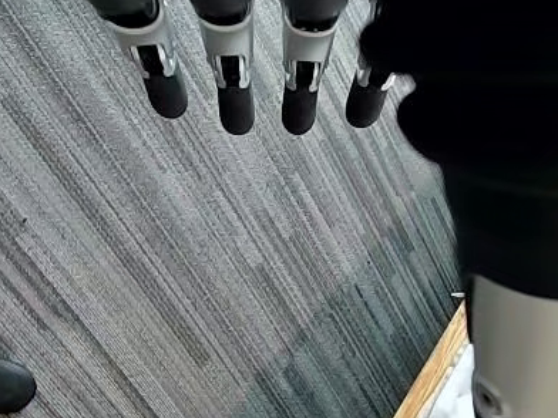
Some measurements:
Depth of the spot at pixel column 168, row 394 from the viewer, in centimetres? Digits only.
72.1

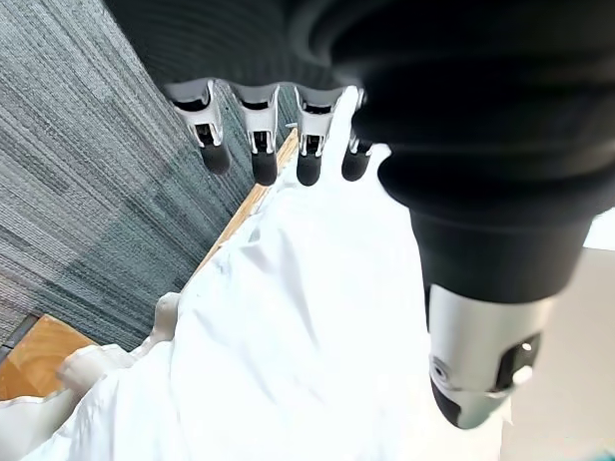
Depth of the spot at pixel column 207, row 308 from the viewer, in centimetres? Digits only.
35.4

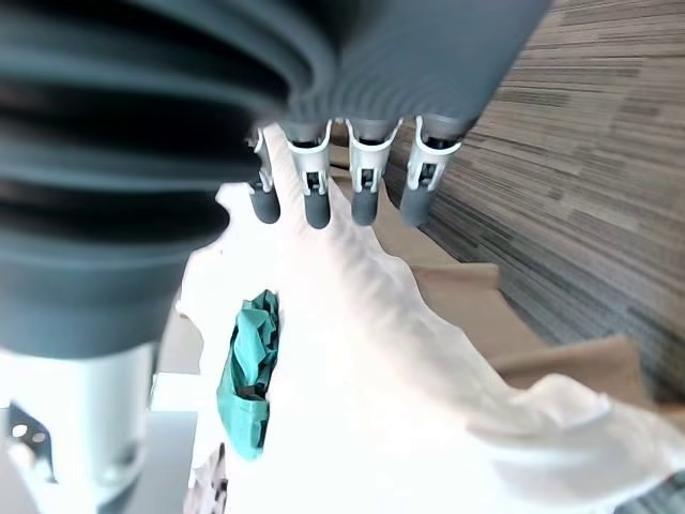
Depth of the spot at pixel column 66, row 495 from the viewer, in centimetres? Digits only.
11.5

